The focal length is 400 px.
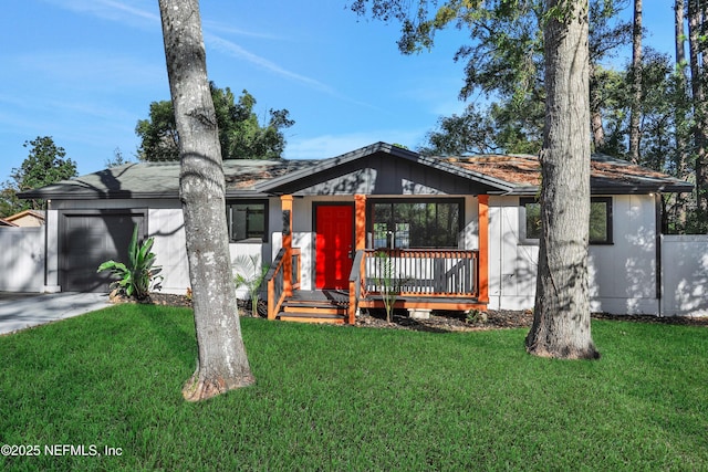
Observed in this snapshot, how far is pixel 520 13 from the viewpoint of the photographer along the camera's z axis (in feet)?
34.8

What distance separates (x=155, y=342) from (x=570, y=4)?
7.37 m

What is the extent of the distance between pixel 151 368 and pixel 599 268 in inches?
356

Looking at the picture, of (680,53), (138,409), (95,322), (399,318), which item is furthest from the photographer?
(680,53)

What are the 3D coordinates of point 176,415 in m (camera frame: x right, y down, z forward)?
(-1.57, 1.58, 3.56)

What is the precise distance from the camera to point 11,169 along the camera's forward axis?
124 ft

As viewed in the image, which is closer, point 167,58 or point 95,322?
point 167,58

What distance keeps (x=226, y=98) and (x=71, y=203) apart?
1540cm

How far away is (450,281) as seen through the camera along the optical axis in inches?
341

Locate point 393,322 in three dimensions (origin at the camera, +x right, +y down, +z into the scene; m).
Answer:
(0.81, 1.78, 8.30)

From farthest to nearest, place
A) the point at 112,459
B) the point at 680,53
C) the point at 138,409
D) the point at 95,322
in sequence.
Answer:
the point at 680,53 → the point at 95,322 → the point at 138,409 → the point at 112,459

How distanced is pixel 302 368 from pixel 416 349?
1.82 m

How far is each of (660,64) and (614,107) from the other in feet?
8.47

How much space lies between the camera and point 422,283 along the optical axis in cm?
896

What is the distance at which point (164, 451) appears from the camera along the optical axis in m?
2.98

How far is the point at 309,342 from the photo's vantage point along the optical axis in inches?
244

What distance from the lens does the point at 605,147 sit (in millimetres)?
16875

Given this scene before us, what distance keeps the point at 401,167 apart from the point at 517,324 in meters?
4.00

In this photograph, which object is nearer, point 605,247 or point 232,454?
point 232,454

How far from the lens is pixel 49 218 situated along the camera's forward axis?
10.6m

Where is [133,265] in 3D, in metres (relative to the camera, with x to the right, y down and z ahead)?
(-5.10, 0.69, 9.32)

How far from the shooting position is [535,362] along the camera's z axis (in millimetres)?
5277
